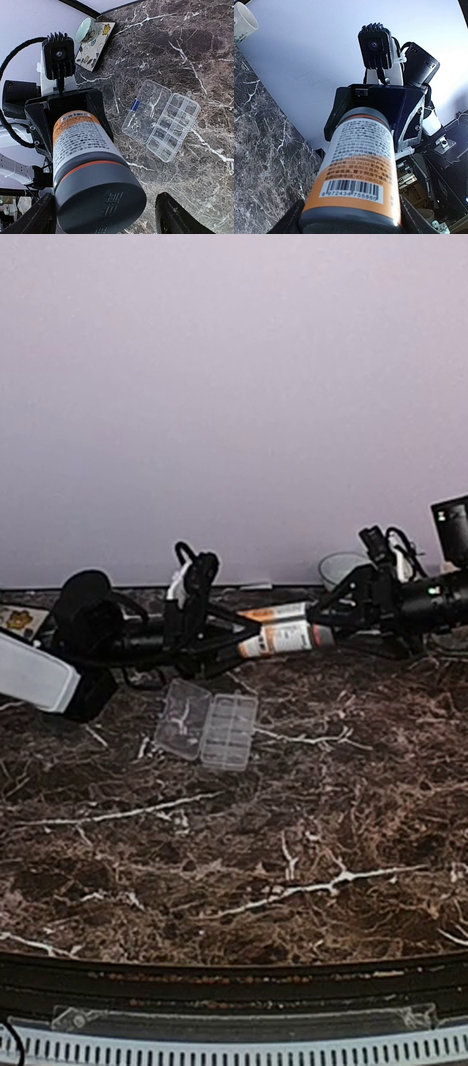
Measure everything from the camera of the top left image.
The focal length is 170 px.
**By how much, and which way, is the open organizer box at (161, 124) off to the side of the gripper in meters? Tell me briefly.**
0.117 meters right to line up with the open organizer box at (161, 124).

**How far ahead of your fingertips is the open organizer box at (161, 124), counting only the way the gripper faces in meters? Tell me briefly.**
Approx. 0.239 meters.

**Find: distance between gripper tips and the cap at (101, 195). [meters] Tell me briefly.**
I'd put it at 0.026 meters.

